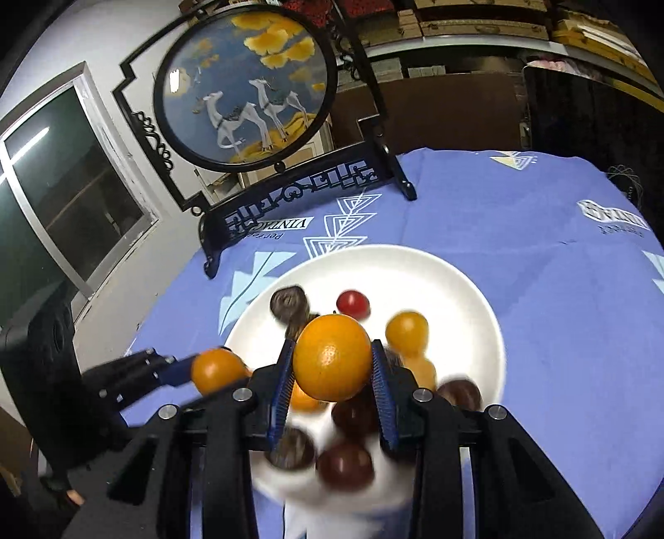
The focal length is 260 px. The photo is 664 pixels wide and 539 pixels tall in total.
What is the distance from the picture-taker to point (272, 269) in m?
0.374

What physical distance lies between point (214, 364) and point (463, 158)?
0.534 metres

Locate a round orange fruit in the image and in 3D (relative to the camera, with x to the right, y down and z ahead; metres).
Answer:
(218, 369), at (-0.071, 0.054, 0.139)

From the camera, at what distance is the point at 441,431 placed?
0.060m

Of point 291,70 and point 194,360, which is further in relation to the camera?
point 291,70

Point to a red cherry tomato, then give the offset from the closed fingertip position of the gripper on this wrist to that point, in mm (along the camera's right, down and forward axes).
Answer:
[353, 304], offset (16, -17, 101)

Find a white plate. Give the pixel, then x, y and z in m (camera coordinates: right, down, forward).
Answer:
(436, 270), at (0.097, -0.012, 0.229)

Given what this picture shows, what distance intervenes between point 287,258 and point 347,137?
931 millimetres

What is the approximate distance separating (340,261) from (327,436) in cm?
18.3

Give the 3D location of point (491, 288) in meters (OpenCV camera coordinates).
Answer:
(0.161, 0.007, 0.227)

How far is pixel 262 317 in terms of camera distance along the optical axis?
10.88 inches

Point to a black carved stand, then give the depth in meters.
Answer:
(249, 91), 0.300 meters

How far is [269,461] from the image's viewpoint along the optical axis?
16.2cm

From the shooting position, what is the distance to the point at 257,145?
1.197ft

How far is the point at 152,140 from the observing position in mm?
319

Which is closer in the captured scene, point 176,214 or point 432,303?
point 432,303

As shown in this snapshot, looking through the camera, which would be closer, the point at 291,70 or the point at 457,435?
the point at 457,435

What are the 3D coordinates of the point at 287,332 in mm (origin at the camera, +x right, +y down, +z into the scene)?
(-45, 49, 243)

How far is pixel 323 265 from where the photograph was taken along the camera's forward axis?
0.290m

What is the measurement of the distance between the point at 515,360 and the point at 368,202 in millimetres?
334

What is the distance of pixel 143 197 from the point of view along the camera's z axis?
3.332 ft
